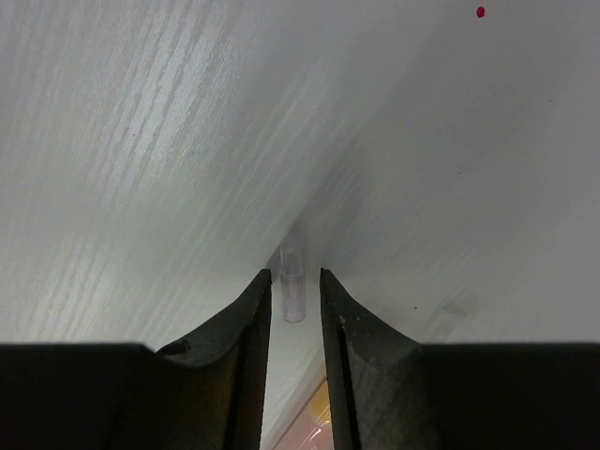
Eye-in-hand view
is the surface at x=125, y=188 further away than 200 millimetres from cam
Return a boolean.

False

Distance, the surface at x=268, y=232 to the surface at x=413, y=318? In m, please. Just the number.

0.076

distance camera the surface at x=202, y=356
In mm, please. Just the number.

66

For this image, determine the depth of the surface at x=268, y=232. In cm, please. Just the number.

14.3

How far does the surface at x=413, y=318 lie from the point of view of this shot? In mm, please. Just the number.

163

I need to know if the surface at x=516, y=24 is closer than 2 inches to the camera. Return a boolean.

False

